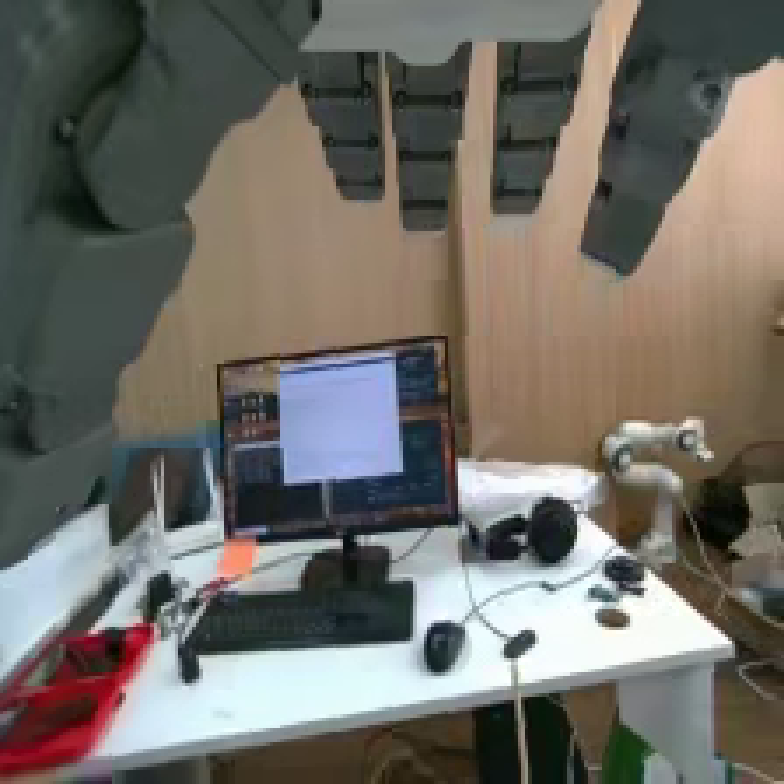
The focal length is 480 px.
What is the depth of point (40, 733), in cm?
73.9
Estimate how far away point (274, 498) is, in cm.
110.3
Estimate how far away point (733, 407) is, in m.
2.808
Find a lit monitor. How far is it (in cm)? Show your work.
Location: (344, 428)
Opposite edges: (225, 471), (452, 456)
Size in pixels = √((452 − 225)² + (471 − 456)²) = 227 px
True size ≈ 52.6 cm
Distance from the camera = focal length × true size / size in pixels = 480 × 52.6 / 227 = 111.2 cm
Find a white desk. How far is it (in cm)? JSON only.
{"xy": [418, 701], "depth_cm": 73.6}
